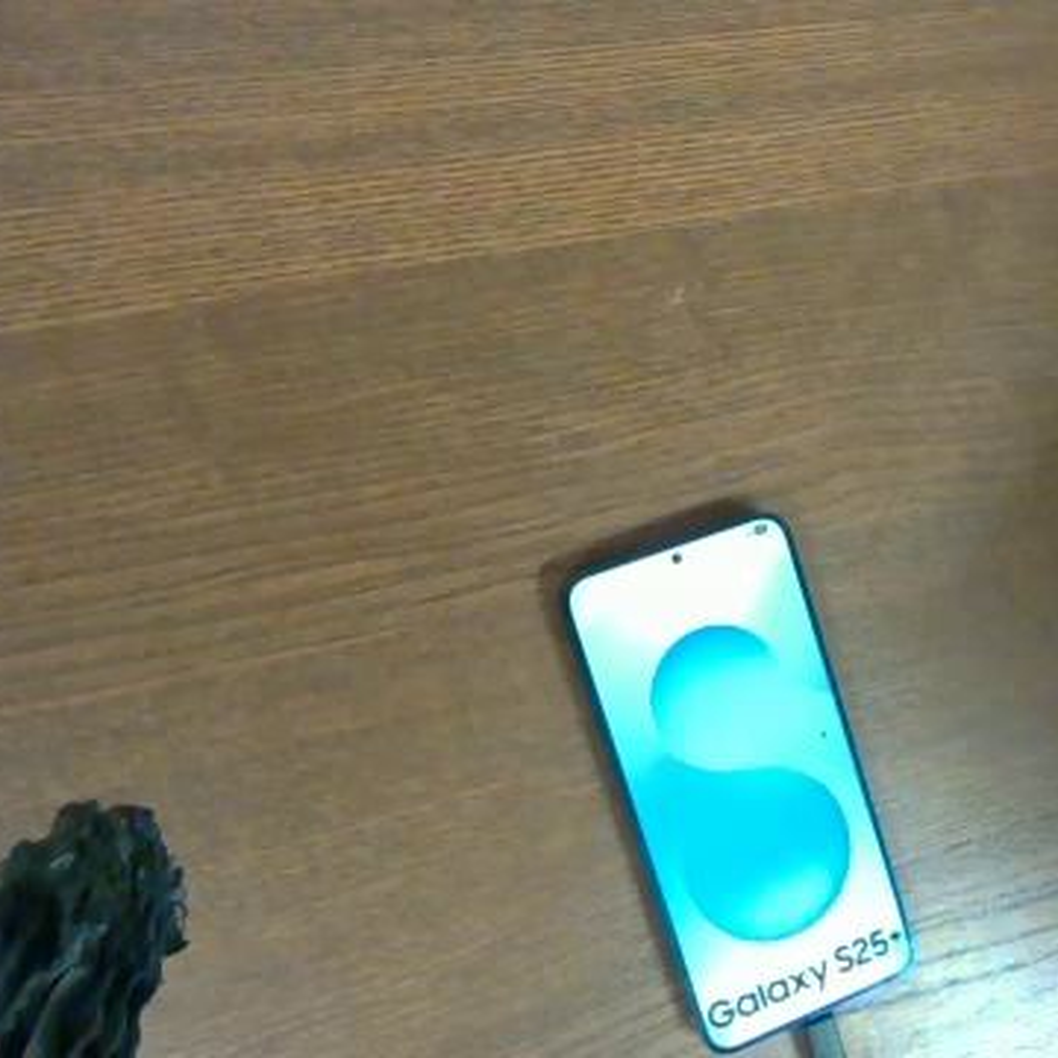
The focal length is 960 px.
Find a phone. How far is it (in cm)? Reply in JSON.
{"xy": [712, 686], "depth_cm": 29.5}
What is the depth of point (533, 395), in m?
0.293
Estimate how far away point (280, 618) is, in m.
0.275
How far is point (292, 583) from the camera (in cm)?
27.6
